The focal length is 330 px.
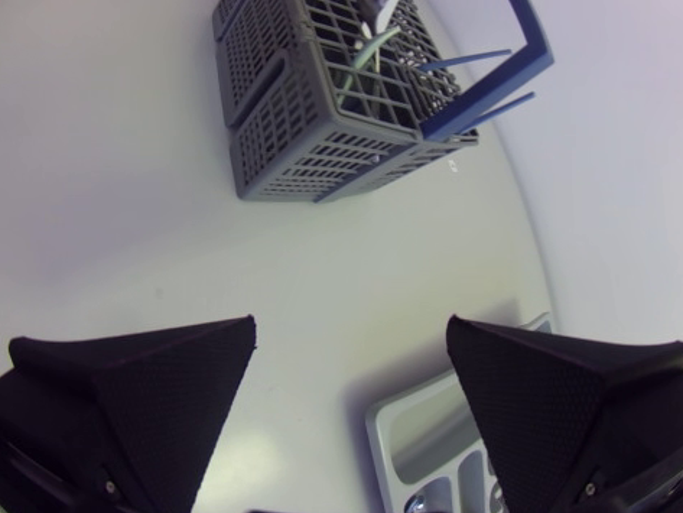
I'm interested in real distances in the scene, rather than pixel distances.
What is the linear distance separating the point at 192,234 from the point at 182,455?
0.539 feet

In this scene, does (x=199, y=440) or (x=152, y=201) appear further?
(x=152, y=201)

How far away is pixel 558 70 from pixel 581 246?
1.200 ft

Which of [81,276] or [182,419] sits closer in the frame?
[182,419]

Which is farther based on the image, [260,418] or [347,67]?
[260,418]

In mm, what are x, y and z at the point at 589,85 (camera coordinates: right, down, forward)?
(481, -326, 436)

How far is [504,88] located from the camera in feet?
0.44

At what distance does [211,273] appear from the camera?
0.20 metres

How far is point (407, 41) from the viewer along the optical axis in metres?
0.20

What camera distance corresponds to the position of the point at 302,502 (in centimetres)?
19.8

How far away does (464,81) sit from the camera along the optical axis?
0.57m

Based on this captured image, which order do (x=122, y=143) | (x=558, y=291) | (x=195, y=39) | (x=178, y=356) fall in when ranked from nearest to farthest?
(x=178, y=356) → (x=122, y=143) → (x=195, y=39) → (x=558, y=291)

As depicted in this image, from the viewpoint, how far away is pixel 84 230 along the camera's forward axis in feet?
0.51

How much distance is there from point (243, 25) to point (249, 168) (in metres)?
0.12

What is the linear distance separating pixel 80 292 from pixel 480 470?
377 millimetres

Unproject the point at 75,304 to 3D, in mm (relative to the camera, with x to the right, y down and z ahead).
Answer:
(-156, 30, 145)

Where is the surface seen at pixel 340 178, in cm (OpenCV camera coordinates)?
(-0.1, -5.5, 22.6)

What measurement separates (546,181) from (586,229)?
131 millimetres

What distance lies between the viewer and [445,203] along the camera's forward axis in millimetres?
396

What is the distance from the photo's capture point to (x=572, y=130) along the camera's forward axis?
19.47 inches

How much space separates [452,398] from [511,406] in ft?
0.98

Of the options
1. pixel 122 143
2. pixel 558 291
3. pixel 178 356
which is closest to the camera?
pixel 178 356

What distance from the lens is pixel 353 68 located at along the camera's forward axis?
148mm
